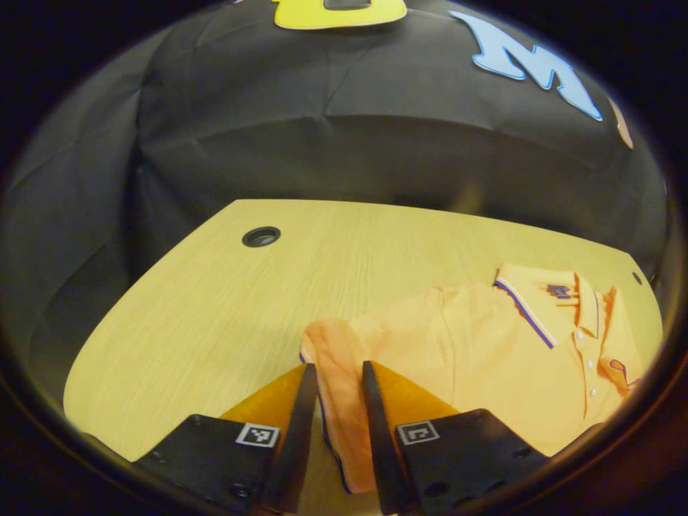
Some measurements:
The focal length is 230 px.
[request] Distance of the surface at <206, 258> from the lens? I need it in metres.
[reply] 0.251 m or so.
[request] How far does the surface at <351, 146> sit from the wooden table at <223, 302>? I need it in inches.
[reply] 13.7 in or so.
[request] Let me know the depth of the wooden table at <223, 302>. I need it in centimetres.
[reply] Somewhere near 19.0 cm.
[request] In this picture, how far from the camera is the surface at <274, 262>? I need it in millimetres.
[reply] It's 245 mm away.
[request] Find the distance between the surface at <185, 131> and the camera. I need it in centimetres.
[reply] Around 38.9 cm.
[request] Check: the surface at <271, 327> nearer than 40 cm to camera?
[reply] Yes
